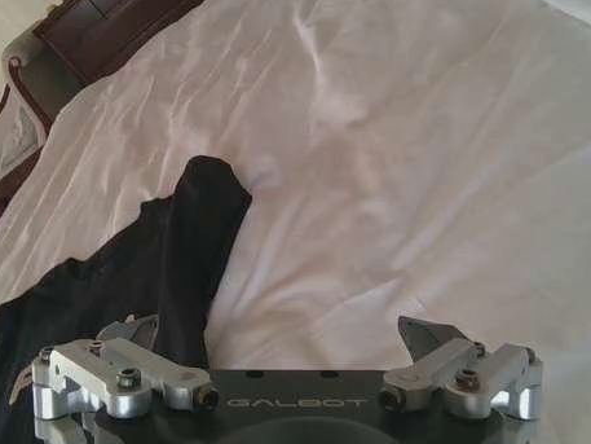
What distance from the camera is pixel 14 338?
64.7 cm

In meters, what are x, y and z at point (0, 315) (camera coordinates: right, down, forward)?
(-0.422, 0.134, 0.692)

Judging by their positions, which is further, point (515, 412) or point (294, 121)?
point (294, 121)

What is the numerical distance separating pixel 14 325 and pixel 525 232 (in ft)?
2.113

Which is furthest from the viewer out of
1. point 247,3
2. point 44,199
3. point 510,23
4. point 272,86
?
point 247,3

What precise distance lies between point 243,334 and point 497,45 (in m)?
0.343

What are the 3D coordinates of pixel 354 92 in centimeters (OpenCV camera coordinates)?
(6.6, -14.5, 57.0)

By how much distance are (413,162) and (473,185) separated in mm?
70

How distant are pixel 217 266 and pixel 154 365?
375mm

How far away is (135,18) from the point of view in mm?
2859

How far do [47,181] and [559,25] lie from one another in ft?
3.434

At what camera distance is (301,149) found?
0.568m

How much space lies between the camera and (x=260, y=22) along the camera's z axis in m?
1.007

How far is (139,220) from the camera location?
26.74 inches

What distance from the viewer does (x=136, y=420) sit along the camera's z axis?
0.372 ft

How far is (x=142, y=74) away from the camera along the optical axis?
1287 millimetres

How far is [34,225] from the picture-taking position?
3.055ft

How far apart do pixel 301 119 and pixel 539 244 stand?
354 mm

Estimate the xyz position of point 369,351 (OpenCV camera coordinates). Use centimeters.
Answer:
(4.8, 8.6, 34.4)

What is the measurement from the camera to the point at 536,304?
29.5 centimetres

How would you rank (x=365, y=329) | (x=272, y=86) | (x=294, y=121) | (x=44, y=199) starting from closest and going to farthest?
1. (x=365, y=329)
2. (x=294, y=121)
3. (x=272, y=86)
4. (x=44, y=199)

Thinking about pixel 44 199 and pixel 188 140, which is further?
pixel 44 199

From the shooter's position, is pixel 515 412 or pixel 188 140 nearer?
pixel 515 412
